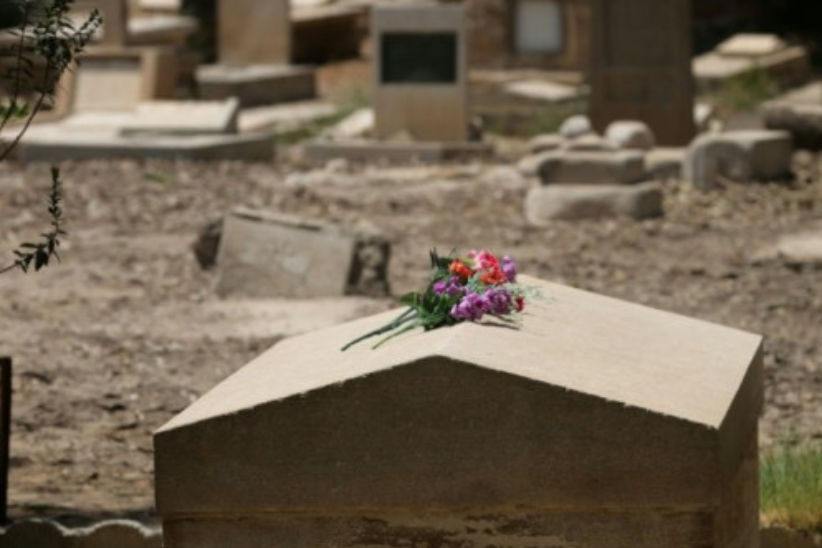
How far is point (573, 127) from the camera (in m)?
17.422
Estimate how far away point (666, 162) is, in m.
17.375
